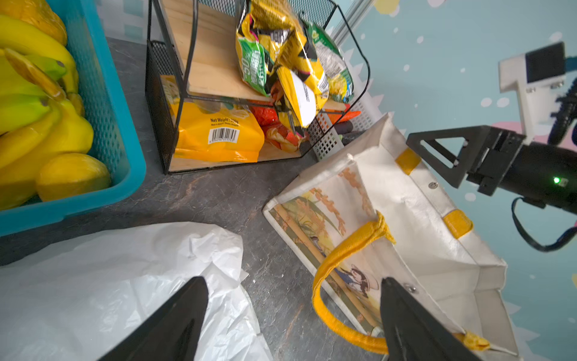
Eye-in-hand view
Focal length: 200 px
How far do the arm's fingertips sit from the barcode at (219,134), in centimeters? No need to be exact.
25
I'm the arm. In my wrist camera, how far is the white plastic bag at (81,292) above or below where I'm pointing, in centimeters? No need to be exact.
7 down
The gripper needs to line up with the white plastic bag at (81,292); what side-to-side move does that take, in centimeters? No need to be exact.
17 to the left
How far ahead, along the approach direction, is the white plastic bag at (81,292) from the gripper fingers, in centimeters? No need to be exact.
5
